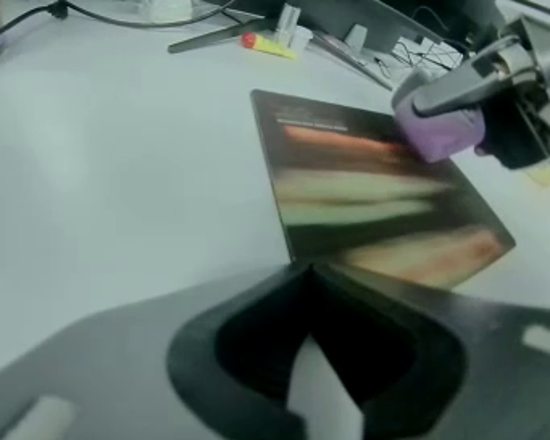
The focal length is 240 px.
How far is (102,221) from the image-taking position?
0.356ft

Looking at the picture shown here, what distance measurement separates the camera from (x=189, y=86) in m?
0.179

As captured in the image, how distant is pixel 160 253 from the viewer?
0.364 feet

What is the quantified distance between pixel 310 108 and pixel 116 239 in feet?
0.616

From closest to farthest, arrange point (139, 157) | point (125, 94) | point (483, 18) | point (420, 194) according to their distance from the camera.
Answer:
point (139, 157) → point (125, 94) → point (420, 194) → point (483, 18)

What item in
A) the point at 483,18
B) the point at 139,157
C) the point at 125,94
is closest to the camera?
the point at 139,157

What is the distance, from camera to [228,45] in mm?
243

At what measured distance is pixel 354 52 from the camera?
1.259 feet

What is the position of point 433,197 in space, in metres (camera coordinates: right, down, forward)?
(0.138, -0.013, 0.191)

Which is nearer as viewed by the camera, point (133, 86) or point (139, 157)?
point (139, 157)

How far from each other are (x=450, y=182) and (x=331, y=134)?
0.141 metres

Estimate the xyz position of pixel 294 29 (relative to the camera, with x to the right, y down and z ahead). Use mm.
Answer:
(22, -263, 269)

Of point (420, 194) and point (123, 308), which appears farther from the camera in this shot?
point (420, 194)

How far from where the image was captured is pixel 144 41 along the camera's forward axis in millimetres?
197

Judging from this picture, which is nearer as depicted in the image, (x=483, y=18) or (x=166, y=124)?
(x=166, y=124)

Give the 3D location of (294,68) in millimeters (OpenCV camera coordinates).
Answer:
(21, -185, 259)

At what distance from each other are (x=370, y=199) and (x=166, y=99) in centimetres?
17.0

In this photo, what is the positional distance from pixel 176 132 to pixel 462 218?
0.798ft

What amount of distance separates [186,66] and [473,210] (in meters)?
0.314

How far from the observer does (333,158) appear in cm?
17.9

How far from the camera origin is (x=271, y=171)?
15.3cm

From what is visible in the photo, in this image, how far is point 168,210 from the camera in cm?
12.3

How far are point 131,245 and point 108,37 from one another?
0.232 metres
